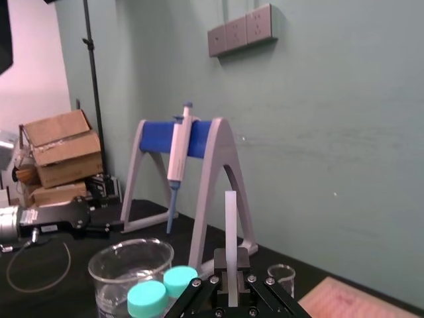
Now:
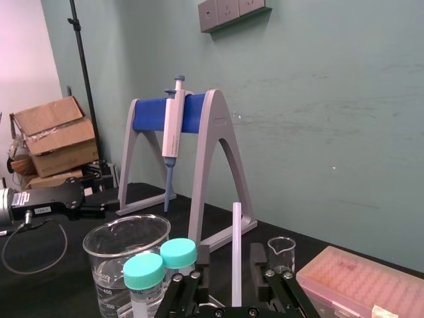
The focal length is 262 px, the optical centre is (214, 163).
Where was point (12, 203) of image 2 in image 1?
[21, 221]
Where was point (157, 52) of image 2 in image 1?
[166, 72]
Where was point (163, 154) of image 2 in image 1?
[169, 177]
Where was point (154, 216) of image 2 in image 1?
[158, 241]
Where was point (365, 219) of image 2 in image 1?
[365, 247]
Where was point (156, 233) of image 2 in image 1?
[159, 258]
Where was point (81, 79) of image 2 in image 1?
[90, 94]
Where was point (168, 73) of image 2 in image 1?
[175, 93]
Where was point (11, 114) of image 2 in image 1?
[20, 125]
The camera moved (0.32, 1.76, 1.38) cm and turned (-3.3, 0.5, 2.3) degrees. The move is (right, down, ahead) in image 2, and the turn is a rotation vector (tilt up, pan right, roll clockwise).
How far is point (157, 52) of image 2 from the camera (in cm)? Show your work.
Match in image 1: (166, 72)
Lens distortion: small
Without the rotation = (166, 72) rotated by (3.3, -0.5, -2.3) degrees = (159, 57)
Parallax in y = 57 - 52 = 5 px, too small to triangulate
Depth ~ 111.0 cm
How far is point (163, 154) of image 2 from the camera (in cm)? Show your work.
Match in image 1: (169, 177)
Lens distortion: small
Without the rotation = (169, 177) rotated by (3.3, -0.5, -2.3) degrees = (167, 164)
Parallax in y = 164 - 154 = 10 px
Pixels from centre = 164 - 163 = 1 px
Depth = (focal length * move down - pixels from centre * move ahead) / parallax = (262 * 1.76 - 1 * 1.38) / 10 = (461.12 - 1.38) / 10 = 459.74 / 10 = 46.0 cm
